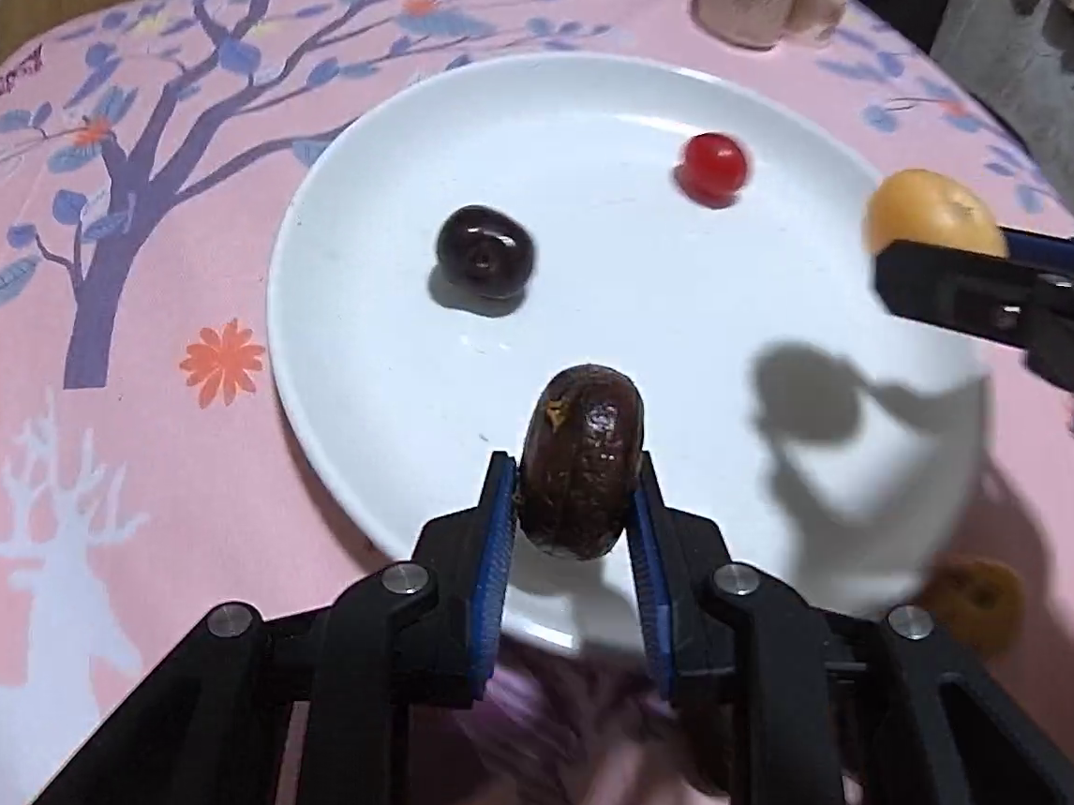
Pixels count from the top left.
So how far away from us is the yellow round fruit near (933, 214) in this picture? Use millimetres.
About 120 millimetres.

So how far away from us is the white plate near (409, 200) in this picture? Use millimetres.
About 208 millimetres.

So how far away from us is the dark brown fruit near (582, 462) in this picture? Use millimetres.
About 102 millimetres.

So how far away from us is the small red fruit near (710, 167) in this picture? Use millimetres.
About 231 millimetres.

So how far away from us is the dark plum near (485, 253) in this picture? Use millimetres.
About 175 millimetres.

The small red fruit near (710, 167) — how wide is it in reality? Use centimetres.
About 3.1 centimetres.

